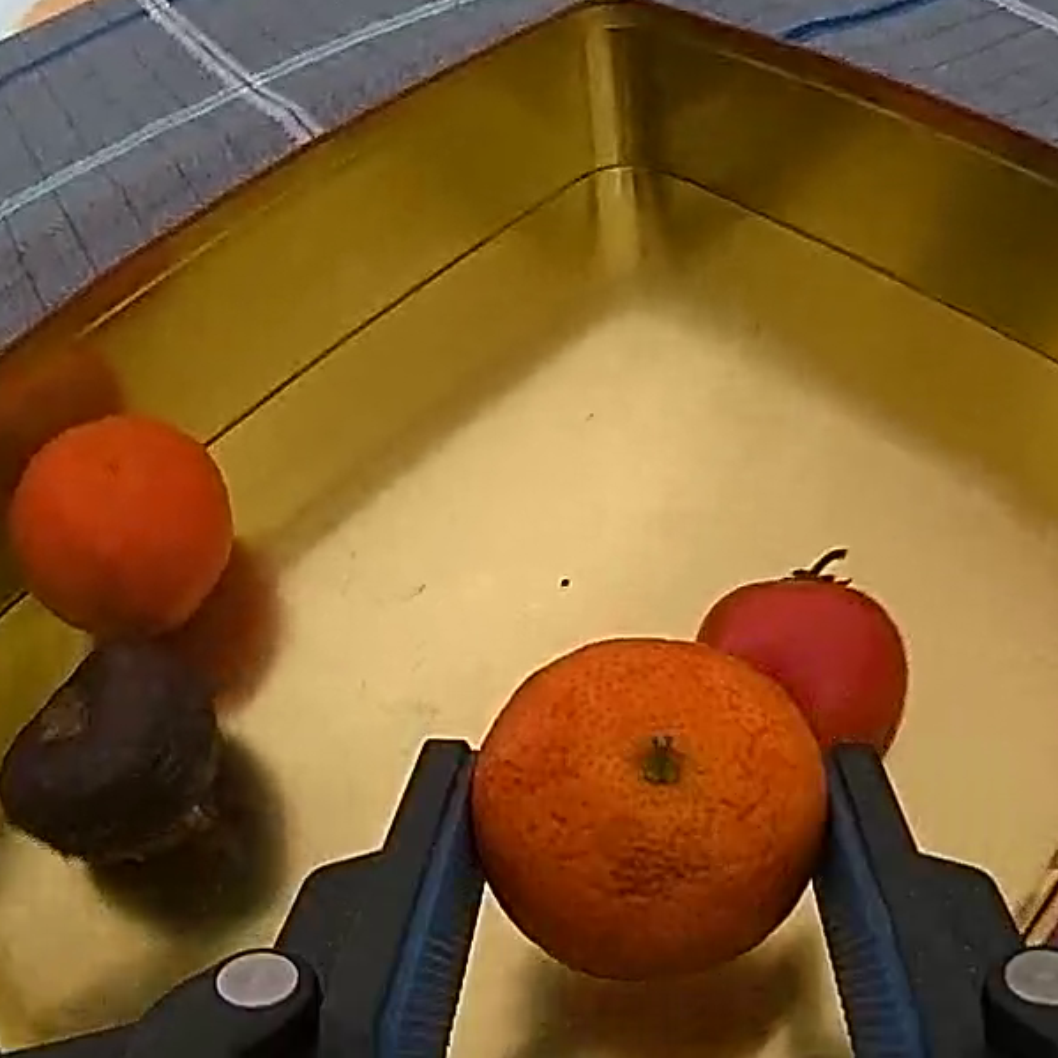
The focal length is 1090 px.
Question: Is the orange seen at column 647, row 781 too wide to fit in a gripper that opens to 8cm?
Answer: no

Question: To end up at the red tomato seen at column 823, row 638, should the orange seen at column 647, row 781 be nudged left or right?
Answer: right

